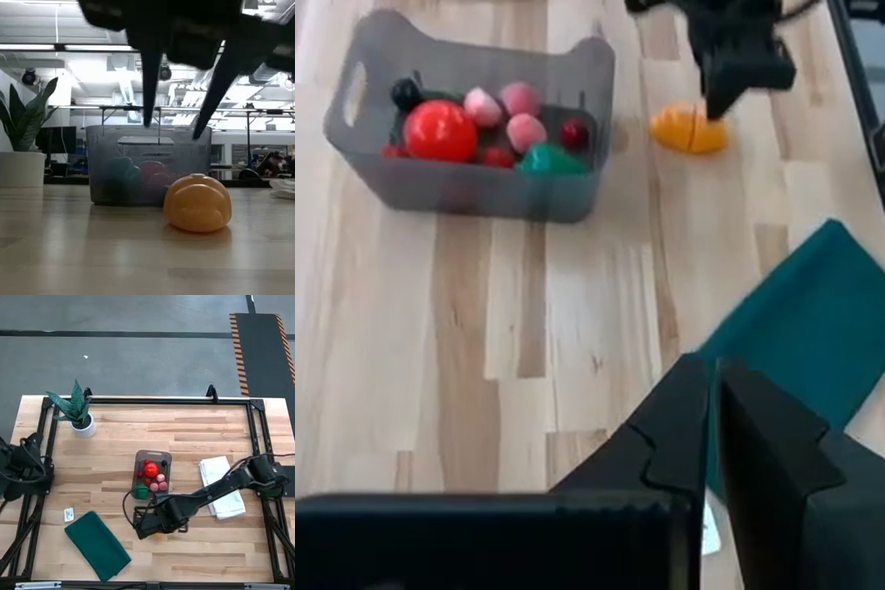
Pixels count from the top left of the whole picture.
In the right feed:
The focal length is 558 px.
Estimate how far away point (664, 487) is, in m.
0.058
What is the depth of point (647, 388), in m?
0.424
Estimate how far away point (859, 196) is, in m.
0.533
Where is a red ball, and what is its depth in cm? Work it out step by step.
Pixel: (438, 131)
Edge pixels: (403, 131), (477, 131)
Size in the image = 477 - 403 = 74 px
True size: about 5.6 cm
Distance = focal length * true size / size in the image = 558 * 5.6 / 74 = 42.2 cm
